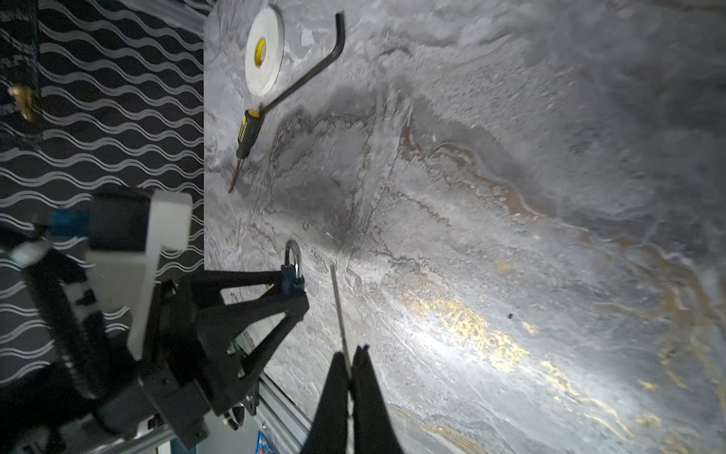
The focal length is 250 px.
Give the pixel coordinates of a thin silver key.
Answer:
[338,307]

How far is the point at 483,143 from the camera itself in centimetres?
18.5

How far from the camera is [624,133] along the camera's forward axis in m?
0.135

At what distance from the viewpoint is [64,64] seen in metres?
0.536

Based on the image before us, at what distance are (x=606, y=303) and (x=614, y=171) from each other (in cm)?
6.8

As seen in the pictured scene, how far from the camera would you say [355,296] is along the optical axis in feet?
0.921

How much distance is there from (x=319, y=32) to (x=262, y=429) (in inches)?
22.67

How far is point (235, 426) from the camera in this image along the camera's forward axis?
504mm

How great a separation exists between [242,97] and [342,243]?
37.0 centimetres

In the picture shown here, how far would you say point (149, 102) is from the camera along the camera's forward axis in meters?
0.639

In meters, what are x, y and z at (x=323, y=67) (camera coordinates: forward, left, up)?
(0.310, 0.033, 0.174)

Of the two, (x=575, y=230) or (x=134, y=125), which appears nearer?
(x=575, y=230)

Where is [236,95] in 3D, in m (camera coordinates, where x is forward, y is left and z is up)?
(0.507, 0.228, 0.233)

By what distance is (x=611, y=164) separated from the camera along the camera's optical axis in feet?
0.457

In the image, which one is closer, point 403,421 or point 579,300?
point 579,300

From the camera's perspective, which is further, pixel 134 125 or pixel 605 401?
pixel 134 125

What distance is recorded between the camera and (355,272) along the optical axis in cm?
28.0
